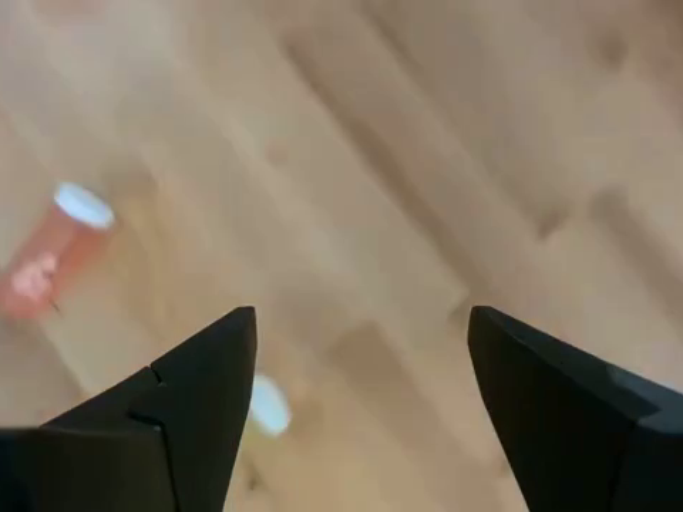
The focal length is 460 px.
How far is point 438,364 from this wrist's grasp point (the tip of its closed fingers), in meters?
0.119

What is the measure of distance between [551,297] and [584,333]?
0.022m

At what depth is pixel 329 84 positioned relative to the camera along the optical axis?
0.223 m

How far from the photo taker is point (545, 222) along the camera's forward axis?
0.716ft

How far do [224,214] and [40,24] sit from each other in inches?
5.46

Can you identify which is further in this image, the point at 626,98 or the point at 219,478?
the point at 626,98

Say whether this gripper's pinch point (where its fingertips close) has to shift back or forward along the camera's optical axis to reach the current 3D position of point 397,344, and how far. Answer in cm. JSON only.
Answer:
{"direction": "forward", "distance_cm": 10.9}

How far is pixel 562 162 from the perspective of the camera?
21.9cm

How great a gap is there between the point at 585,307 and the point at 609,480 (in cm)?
16.8

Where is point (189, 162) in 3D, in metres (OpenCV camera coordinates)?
(-0.074, -0.046, 0.224)

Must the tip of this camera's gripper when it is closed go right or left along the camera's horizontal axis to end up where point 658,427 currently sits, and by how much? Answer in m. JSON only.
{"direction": "right", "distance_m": 0.032}

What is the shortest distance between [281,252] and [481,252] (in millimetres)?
95

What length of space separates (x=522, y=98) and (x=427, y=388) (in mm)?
145

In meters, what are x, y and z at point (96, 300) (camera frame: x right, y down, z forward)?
(-0.121, 0.022, 0.222)

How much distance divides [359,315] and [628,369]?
0.127 metres

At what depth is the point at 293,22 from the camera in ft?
0.738

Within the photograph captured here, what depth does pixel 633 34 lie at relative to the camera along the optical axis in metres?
0.220

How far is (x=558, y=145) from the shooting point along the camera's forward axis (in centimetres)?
21.9

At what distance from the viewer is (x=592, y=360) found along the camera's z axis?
80mm

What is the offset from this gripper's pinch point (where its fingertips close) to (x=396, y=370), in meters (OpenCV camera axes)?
(0.018, 0.036, 0.108)

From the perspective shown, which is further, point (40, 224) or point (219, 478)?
point (40, 224)

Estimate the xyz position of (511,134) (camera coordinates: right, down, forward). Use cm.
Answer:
(8.1, -5.8, 22.0)

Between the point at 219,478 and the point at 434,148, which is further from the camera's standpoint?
the point at 434,148

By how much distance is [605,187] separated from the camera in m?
0.218

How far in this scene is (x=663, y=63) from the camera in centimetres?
21.9
